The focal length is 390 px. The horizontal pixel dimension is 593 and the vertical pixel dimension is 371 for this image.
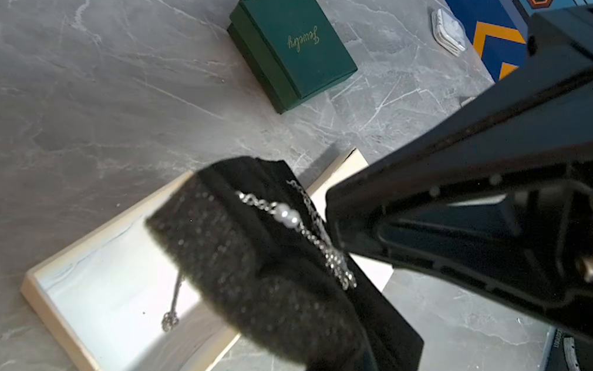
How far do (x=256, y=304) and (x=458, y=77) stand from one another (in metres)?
0.532

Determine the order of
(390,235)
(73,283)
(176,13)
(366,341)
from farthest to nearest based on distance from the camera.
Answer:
(176,13) → (73,283) → (390,235) → (366,341)

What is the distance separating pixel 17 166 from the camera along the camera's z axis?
0.223 meters

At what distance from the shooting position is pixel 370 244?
4.65 inches

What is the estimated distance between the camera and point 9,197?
218 mm

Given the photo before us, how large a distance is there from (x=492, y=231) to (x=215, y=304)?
3.47 inches

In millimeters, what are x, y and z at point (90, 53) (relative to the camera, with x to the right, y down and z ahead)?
(-129, -80, 259)

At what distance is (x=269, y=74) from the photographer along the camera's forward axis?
30.8 cm

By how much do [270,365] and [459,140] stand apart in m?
0.206

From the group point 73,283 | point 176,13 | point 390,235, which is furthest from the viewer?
point 176,13

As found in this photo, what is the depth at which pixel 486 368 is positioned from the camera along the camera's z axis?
0.370 meters

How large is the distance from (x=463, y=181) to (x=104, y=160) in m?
0.213

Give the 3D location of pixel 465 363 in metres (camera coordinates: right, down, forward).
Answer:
(0.152, 0.144, 0.358)

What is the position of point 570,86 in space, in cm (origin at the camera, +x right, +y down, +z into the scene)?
(7.2, -2.4, 9.3)

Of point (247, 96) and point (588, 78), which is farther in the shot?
point (247, 96)

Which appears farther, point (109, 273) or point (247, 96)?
point (247, 96)

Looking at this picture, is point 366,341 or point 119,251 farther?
point 119,251

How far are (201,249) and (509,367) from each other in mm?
411

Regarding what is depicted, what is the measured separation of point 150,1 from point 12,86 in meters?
0.109

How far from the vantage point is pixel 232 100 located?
307 millimetres

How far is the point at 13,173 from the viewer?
0.221 metres

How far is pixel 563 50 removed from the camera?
0.341 feet

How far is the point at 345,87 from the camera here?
38.5 cm
